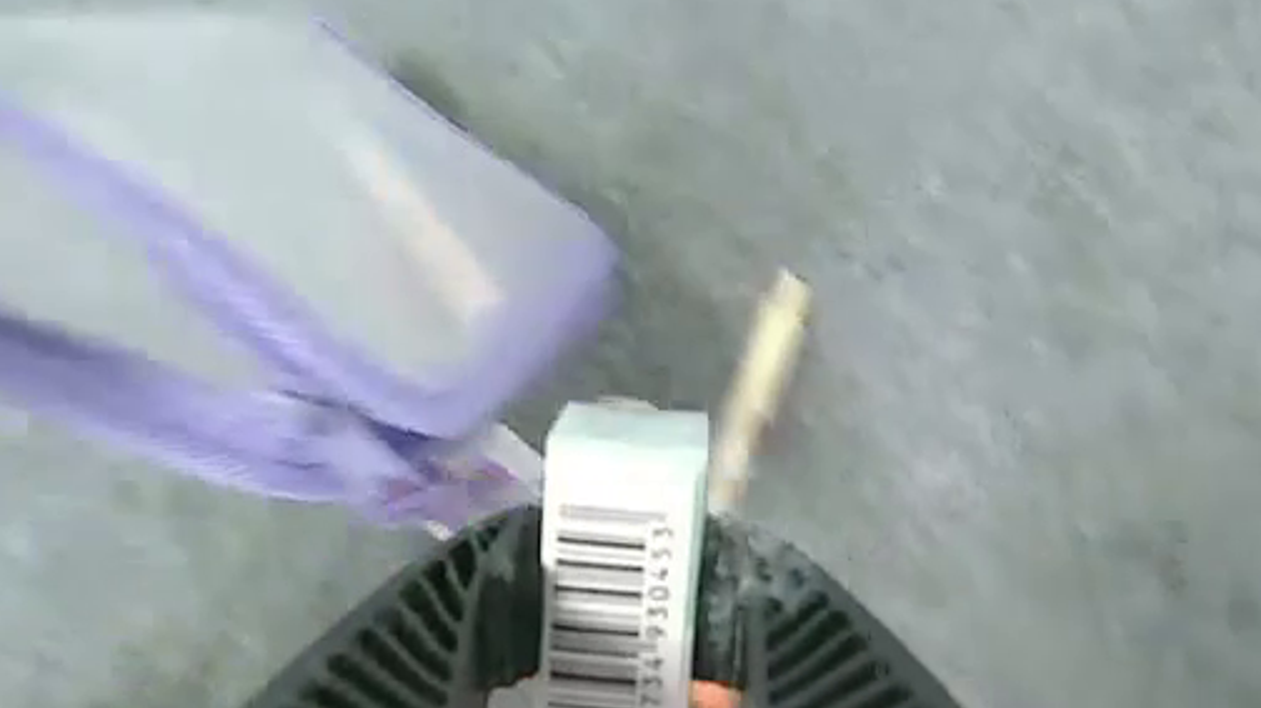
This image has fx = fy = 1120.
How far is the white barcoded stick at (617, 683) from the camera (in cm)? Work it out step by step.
Physical size ~ 1.6 cm
Opposite edges: (536, 680), (686, 687)
Size in the image = sqrt((686 - 536)**2 + (687 - 680)**2) = 150 px
Distance = focal length * physical size / size in the image = 1120 * 1.6 / 150 = 11.9 cm
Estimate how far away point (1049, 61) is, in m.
0.39
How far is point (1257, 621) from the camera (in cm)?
31.1
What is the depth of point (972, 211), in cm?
36.9
